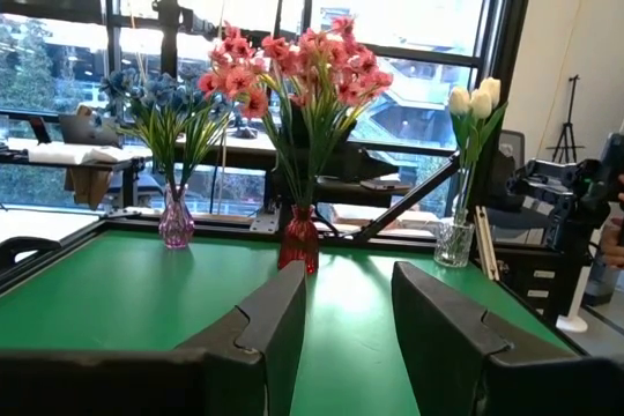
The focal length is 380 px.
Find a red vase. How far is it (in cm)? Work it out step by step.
Position in the image: (299, 244)
Opposite edges: (283, 235), (318, 241)
Size in pixels = √((318 - 283)² + (241 - 235)²) = 36 px
Actual size ≈ 5.8 cm
Distance = focal length × actual size / size in pixels = 380 × 5.8 / 36 = 61.2 cm
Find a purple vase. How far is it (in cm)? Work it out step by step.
Position in the image: (177, 220)
Opposite edges: (172, 247), (184, 186)
Size in pixels = √((184 - 172)² + (247 - 186)²) = 62 px
Actual size ≈ 11.1 cm
Distance = focal length × actual size / size in pixels = 380 × 11.1 / 62 = 68.0 cm
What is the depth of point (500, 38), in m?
0.674
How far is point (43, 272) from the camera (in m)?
0.531
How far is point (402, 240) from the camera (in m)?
0.801
